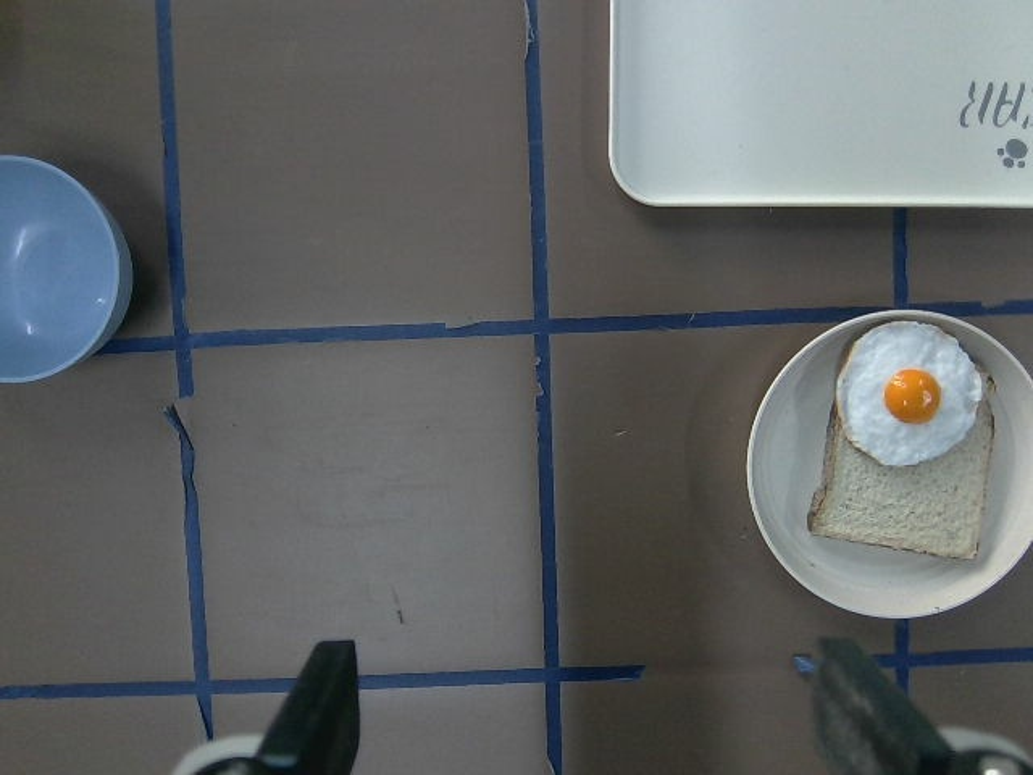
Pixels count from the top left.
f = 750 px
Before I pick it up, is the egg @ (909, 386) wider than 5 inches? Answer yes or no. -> No.
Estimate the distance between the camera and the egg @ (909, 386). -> 18.4 inches.
